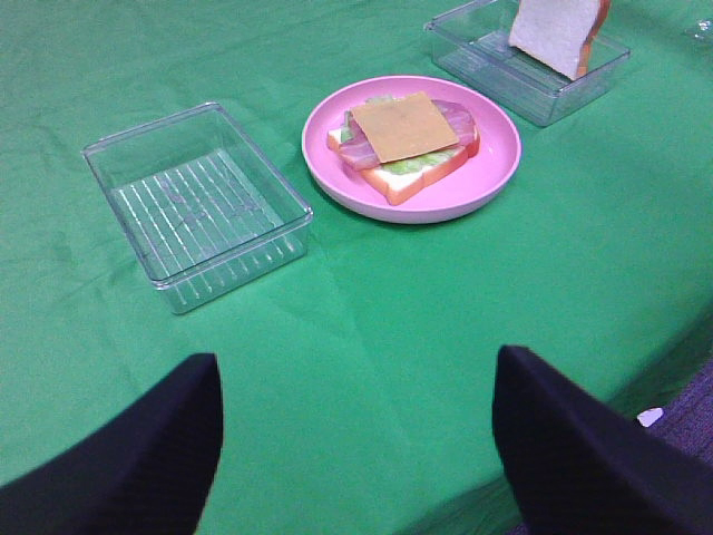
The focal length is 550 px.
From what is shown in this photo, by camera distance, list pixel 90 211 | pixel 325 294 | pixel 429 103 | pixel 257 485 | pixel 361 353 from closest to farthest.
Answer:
pixel 257 485 → pixel 361 353 → pixel 325 294 → pixel 90 211 → pixel 429 103

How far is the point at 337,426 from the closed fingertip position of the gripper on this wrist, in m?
0.270

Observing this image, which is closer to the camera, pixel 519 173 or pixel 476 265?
pixel 476 265

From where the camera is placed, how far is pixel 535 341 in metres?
0.418

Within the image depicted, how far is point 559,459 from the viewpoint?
0.292ft

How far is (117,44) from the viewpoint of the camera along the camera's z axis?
720 millimetres

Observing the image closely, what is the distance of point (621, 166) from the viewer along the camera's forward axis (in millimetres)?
550

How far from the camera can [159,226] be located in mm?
498

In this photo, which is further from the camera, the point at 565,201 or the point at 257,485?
the point at 565,201

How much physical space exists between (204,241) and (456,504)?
291mm

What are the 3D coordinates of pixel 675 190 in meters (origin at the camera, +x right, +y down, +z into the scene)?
(0.306, -0.050, 0.528)

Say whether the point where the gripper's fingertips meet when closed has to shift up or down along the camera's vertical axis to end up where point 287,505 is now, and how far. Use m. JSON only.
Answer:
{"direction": "down", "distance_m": 0.130}

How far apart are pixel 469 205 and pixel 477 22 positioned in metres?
0.339

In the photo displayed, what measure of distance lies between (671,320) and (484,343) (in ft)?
0.493

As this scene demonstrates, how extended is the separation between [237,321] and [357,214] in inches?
5.91

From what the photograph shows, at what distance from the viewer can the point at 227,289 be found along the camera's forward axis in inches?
17.57

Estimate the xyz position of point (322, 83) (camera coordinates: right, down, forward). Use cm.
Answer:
(-3.8, -19.0, 65.6)

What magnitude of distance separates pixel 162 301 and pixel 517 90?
1.394 ft

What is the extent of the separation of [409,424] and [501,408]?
275 millimetres

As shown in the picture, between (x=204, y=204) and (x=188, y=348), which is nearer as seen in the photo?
(x=188, y=348)

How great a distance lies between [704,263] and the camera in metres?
0.469

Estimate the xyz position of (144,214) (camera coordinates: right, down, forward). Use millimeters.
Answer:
(-193, -26, 509)

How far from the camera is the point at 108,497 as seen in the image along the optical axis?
0.068 metres

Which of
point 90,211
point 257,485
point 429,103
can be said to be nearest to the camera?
point 257,485

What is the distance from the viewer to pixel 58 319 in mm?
434

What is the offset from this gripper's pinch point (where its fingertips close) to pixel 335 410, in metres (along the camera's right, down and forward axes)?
(-0.012, 0.084, 0.260)

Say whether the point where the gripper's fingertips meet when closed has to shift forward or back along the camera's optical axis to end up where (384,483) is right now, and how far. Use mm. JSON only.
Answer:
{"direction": "forward", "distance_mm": 229}
